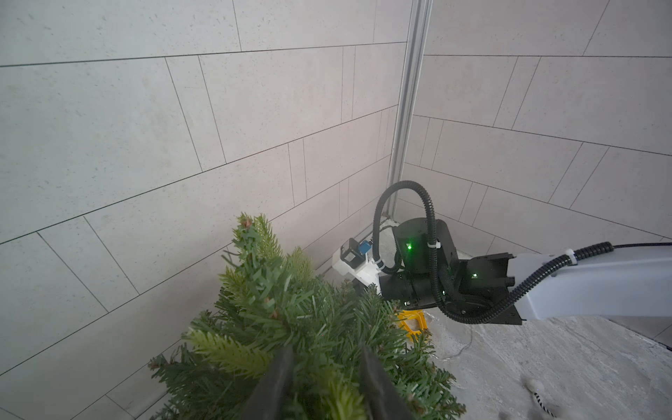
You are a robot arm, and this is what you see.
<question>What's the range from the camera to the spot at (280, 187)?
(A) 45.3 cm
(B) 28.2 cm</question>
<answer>A</answer>
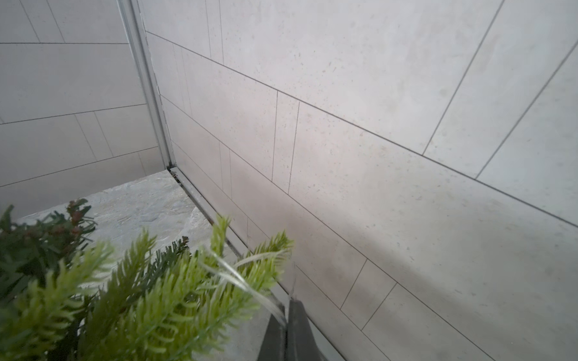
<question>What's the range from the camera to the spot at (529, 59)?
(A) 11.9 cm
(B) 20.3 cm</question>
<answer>A</answer>
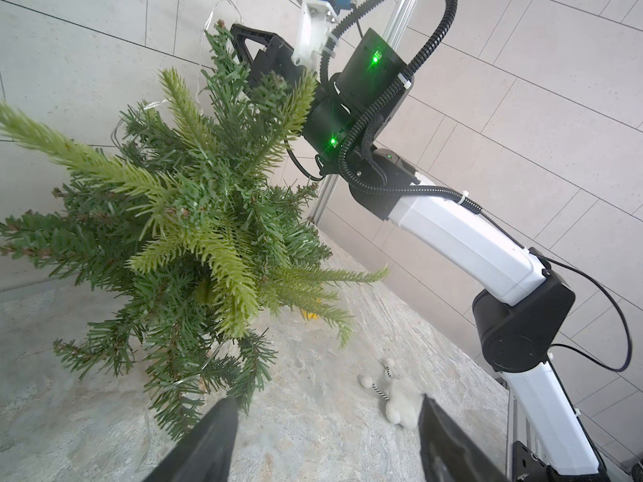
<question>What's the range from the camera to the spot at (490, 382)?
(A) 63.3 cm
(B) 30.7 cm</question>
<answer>A</answer>
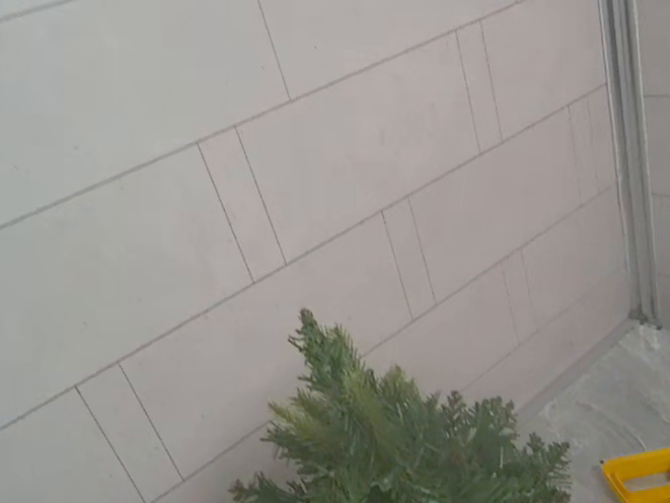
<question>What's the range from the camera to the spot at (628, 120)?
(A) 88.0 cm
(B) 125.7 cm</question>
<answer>A</answer>
